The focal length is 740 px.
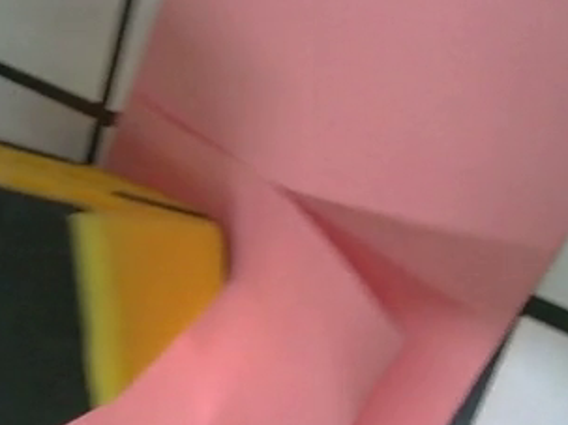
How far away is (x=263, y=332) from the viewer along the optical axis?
0.15 meters

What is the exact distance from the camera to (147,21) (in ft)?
0.54

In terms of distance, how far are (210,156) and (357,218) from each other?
36mm

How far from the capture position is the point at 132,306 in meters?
0.13

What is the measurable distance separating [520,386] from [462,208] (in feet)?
0.10

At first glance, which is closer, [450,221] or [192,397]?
[450,221]

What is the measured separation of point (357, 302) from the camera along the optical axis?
13.9 centimetres

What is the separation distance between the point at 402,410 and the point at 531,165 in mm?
48

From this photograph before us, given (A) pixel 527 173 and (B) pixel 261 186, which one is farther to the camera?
(B) pixel 261 186

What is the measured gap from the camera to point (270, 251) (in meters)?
0.15

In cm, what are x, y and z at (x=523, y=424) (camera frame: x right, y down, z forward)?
(3.9, 3.4, 12.5)

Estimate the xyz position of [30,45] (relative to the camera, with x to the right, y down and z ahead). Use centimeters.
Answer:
(-6.5, -4.3, 18.4)

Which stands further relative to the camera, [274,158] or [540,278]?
[274,158]

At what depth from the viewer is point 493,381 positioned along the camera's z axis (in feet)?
0.42

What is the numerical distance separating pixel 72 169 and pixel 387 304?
0.230 ft

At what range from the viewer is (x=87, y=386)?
12.4 centimetres

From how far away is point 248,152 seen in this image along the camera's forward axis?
151mm

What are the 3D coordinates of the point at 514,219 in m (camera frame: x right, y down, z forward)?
(0.037, 0.001, 0.125)

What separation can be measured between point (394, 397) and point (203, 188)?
5.7 centimetres

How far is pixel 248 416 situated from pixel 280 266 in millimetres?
33

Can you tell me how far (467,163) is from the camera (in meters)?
0.13
